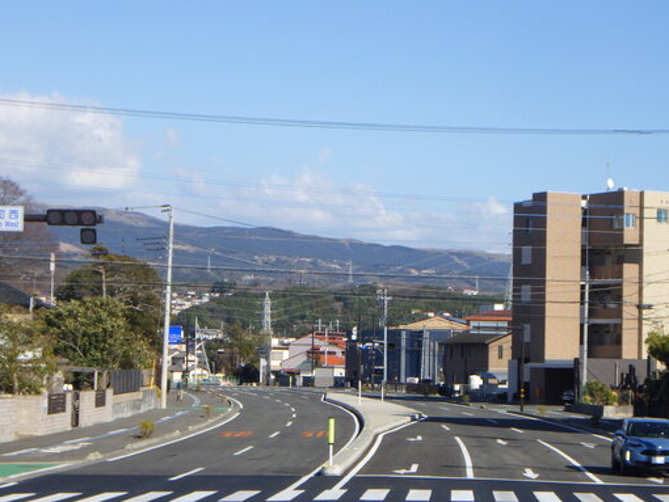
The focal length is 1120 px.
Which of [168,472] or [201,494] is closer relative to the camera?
[201,494]

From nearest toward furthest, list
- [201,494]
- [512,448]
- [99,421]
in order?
1. [201,494]
2. [512,448]
3. [99,421]

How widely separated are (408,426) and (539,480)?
1080 inches

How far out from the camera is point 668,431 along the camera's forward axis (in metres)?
33.0

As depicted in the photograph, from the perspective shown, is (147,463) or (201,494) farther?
(147,463)

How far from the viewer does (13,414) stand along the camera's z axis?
42652 mm

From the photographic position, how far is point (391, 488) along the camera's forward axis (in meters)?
27.0

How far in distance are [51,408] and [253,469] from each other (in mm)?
17316

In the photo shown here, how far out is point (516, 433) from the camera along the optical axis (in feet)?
177

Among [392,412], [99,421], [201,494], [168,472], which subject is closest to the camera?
[201,494]

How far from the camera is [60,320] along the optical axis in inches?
2638

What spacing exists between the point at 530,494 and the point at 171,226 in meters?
48.7

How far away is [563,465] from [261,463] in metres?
9.60

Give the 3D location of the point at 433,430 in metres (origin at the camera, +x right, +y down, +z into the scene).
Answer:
(4.81, 8.73, 54.57)

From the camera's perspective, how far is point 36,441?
4264 cm

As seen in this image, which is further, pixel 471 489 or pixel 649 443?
pixel 649 443

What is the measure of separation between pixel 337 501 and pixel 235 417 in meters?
41.5

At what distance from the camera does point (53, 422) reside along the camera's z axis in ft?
155

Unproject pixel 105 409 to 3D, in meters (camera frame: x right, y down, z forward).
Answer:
(-11.36, 7.88, 56.22)

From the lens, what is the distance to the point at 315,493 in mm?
25436

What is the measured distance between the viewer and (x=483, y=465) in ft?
115

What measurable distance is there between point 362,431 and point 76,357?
76.4 ft

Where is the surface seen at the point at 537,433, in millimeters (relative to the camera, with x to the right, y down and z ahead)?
(9838, 8852, 54408)
